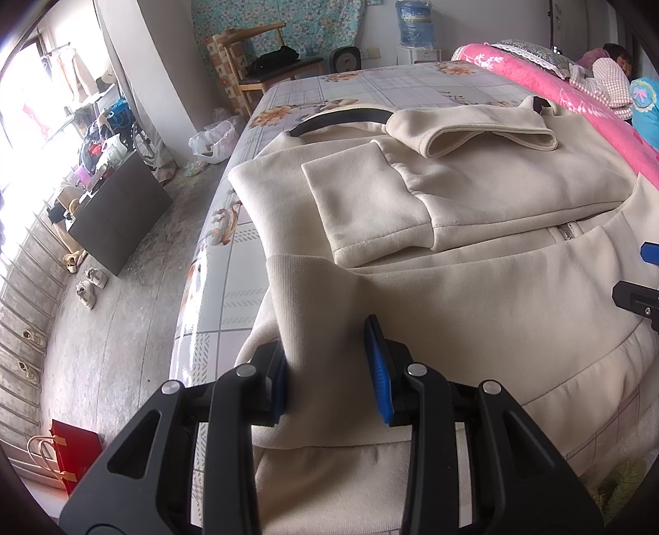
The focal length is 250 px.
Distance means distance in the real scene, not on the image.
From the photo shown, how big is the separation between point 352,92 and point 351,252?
0.38m

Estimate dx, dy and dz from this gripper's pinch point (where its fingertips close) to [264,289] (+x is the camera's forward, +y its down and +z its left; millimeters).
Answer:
(36, -16, 45)

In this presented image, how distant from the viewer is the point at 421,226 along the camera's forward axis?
14.5 cm

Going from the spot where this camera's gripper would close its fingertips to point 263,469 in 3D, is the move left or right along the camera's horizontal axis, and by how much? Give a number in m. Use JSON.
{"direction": "left", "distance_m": 0.031}

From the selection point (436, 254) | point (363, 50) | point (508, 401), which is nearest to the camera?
point (508, 401)

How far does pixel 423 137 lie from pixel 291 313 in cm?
18.0

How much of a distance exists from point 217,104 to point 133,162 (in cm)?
85.6

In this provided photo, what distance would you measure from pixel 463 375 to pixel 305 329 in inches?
3.24

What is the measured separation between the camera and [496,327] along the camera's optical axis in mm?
111

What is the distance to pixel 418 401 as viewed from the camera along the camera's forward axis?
2.60 inches

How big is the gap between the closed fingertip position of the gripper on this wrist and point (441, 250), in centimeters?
7.9

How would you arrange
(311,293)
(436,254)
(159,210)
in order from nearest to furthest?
(311,293)
(436,254)
(159,210)

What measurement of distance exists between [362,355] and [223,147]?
4.959ft

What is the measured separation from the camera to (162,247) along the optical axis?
1016mm

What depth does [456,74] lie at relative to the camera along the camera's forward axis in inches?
15.86

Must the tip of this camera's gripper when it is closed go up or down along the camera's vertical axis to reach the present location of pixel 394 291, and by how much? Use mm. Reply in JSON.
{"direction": "up", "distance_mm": 20}

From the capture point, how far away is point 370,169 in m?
0.19

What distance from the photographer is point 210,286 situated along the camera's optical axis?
18.0 centimetres

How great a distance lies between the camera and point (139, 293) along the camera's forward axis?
2.907 ft

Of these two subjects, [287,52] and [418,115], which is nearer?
[418,115]

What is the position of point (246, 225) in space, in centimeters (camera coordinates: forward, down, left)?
(21.1, -3.2, 7.4)

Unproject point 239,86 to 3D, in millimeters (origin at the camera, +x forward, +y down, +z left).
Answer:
(1135, -1017, 529)

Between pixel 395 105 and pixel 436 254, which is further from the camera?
pixel 395 105

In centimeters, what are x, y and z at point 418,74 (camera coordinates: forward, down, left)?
(41.9, -41.3, -19.2)

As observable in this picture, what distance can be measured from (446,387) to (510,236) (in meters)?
0.12

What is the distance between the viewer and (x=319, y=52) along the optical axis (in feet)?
4.45
